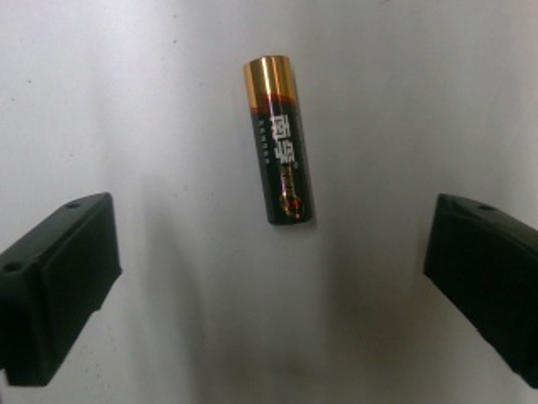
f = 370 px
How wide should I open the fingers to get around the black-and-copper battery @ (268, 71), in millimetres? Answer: 14
